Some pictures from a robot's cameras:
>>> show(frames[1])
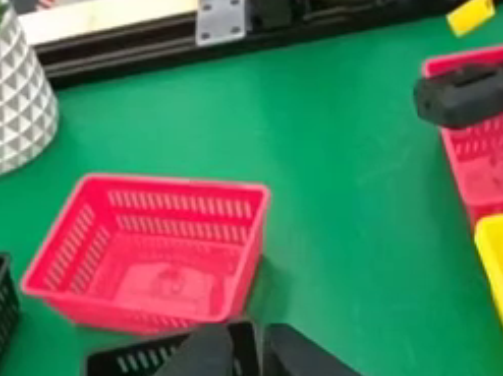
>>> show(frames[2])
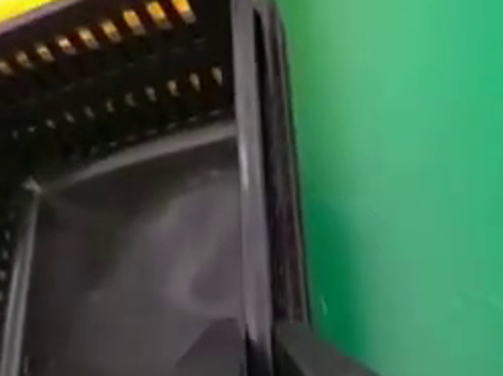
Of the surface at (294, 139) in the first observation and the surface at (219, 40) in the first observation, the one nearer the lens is the surface at (294, 139) in the first observation.
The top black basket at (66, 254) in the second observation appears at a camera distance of 0.198 metres.
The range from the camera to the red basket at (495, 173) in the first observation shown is 0.507 metres.
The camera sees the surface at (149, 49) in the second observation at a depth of 0.183 metres.
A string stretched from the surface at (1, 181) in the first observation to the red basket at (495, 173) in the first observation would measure 0.435 metres.
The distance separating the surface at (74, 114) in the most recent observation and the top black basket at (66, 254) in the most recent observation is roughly 0.043 metres.
